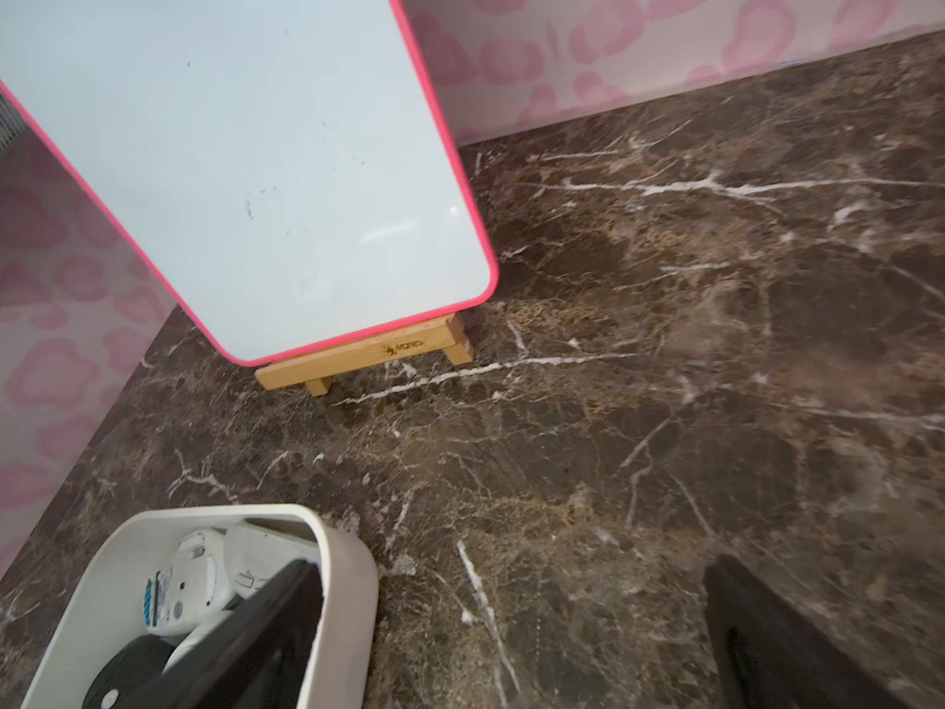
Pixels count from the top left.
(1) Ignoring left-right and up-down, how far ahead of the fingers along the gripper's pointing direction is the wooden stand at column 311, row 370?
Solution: 0.231 m
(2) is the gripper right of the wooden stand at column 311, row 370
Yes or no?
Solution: yes
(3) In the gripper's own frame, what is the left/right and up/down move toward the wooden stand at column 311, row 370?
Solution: left: 0.167 m, down: 0.073 m
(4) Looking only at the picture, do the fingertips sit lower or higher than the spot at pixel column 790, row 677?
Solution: higher
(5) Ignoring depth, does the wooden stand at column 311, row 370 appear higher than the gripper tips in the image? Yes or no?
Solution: yes
